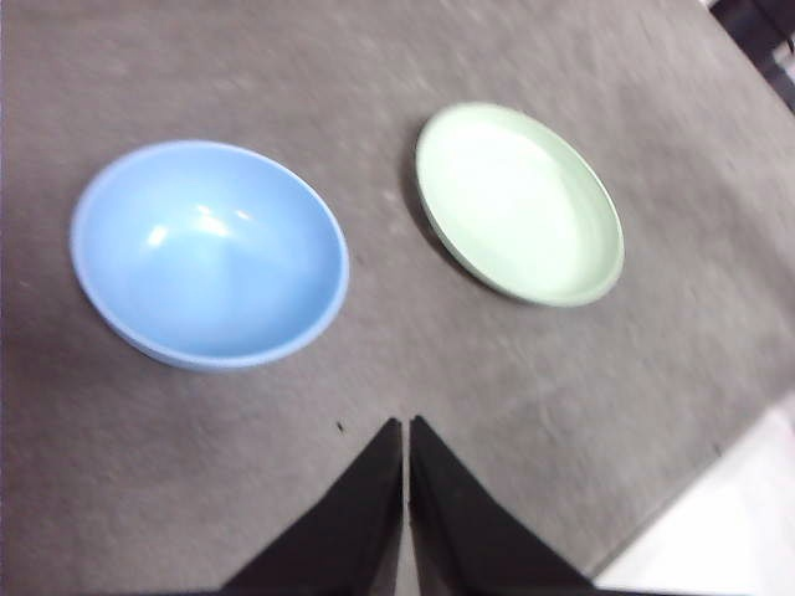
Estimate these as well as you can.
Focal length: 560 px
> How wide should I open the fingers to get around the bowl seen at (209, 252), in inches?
Around 5.5 inches across.
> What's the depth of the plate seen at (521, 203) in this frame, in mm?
The plate seen at (521, 203) sits about 499 millimeters away.
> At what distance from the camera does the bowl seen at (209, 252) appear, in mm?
Depth: 340 millimeters.
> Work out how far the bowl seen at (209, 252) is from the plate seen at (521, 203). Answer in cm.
Roughly 27.7 centimeters.
